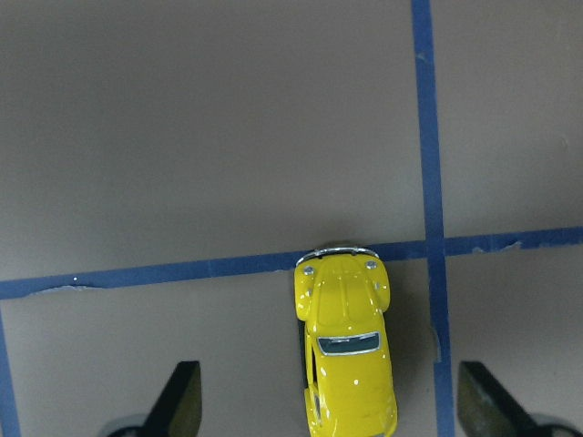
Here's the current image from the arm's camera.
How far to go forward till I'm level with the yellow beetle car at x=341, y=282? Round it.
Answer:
4 cm
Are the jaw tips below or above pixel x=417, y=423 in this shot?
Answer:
above
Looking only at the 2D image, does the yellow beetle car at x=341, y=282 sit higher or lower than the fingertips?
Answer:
higher
